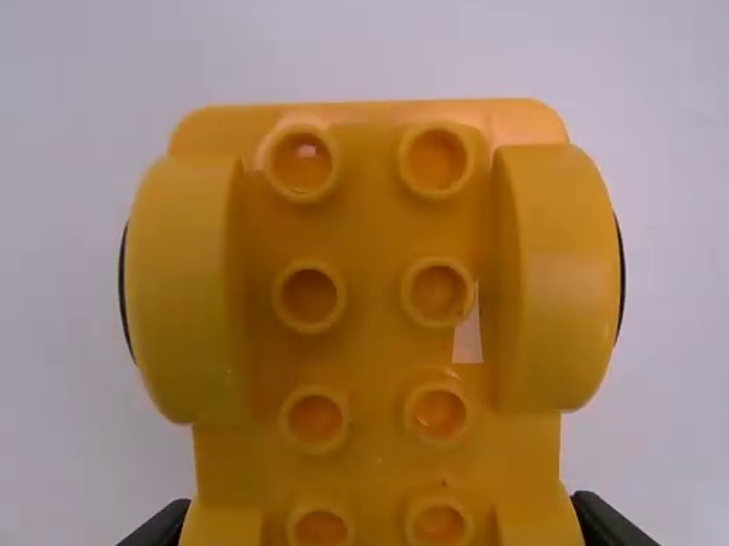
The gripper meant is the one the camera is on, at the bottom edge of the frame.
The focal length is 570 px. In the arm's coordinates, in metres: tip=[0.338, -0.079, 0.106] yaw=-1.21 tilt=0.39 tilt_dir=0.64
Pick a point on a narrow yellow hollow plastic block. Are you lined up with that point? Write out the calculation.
Narrow yellow hollow plastic block: pixel (382, 520)
Going straight down, the gripper lands at: (382, 529)
Gap right in the image ~ 0.002 m
Gap up in the image ~ 0.008 m
Image right, in the arm's axes = (cos(yaw), sin(yaw)) = (cos(-1.21), sin(-1.21)) = (0.353, -0.936)
Image up, in the arm's axes = (-sin(yaw), cos(yaw)) = (0.936, 0.353)
Move = gap right * image right + gap up * image up = 0.002 * (0.353, -0.936) + 0.008 * (0.936, 0.353) = (0.008, 0.001) m
Target = tip + move = (0.338, -0.079) + (0.008, 0.001) = (0.346, -0.078) m
Distance to move = sqrt(0.008**2 + 0.001**2) = 0.008 m
Lined up (within 0.02 m)? 0.008 < 0.02, so yes
